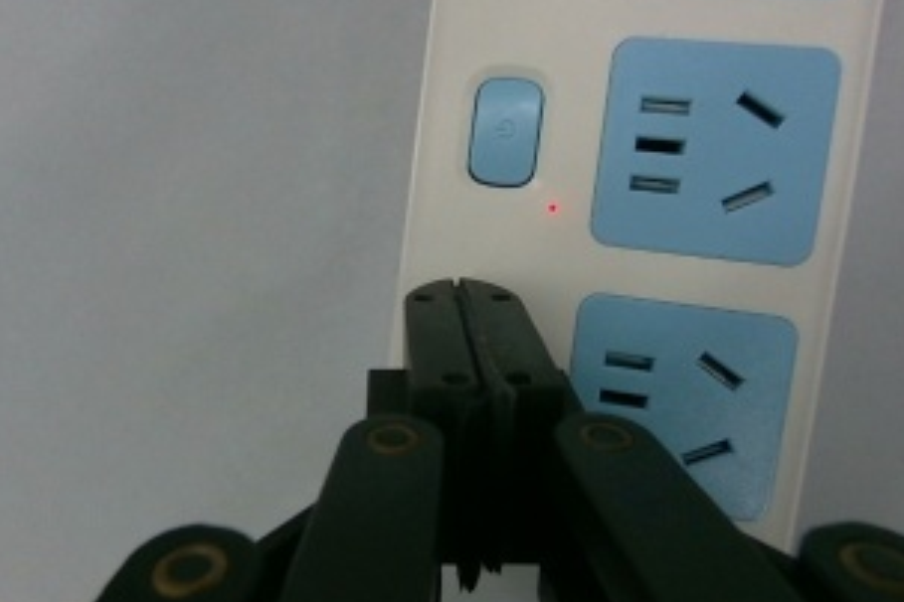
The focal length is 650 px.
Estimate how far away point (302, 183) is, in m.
0.15
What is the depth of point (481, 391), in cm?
7.8
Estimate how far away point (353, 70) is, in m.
0.15
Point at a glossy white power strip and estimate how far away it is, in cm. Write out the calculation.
Location: (538, 7)
Endpoints: (415, 171), (842, 240)
Apparent size = sqrt((842 - 415)^2 + (240 - 171)^2) = 433 px
Actual size: about 7.0 cm
Depth = focal length * actual size / apparent size = 650 * 7.0 / 433 = 10.5 cm
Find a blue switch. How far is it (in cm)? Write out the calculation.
Location: (499, 156)
Endpoints: (498, 186), (513, 77)
Apparent size = sqrt((513 - 498)^2 + (186 - 77)^2) = 110 px
Actual size: about 1.9 cm
Depth = focal length * actual size / apparent size = 650 * 1.9 / 110 = 11.2 cm
